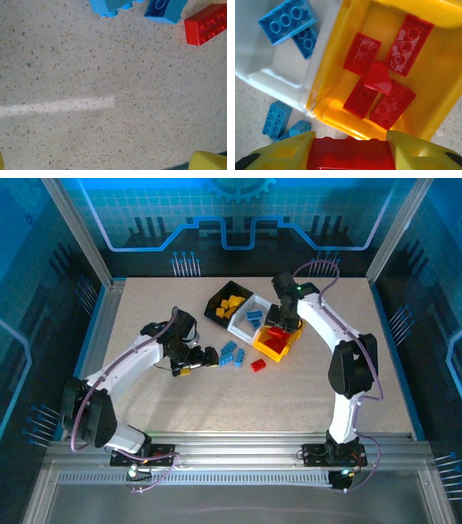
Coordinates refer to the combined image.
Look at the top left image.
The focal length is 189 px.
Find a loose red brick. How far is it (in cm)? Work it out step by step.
Pixel: (206, 23)
Endpoints: (199, 11), (214, 36)
Span in the image = sqrt((214 - 199)^2 + (36 - 11)^2) = 29 px
True span ≈ 3.6 cm
Distance = focal length * true span / span in the image = 189 * 3.6 / 29 = 23.5 cm
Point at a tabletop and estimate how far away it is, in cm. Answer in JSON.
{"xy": [59, 62], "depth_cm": 18.8}
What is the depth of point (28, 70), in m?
0.180
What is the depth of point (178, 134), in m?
0.310
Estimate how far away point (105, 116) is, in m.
0.237
